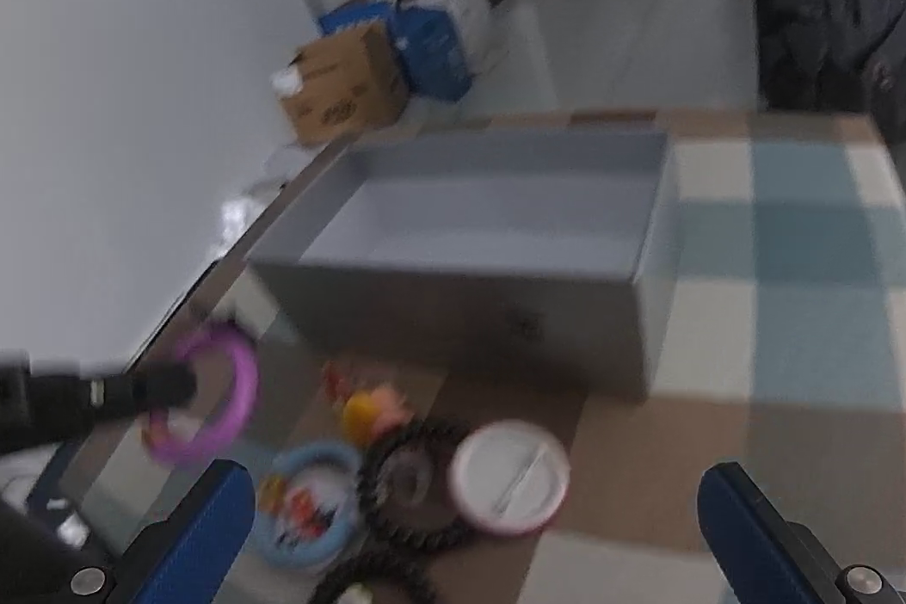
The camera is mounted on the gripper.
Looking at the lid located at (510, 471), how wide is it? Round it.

4cm.

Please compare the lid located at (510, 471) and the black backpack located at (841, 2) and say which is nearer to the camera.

The lid.

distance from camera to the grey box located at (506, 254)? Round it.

27cm.

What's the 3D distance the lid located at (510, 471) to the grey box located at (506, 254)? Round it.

13cm.

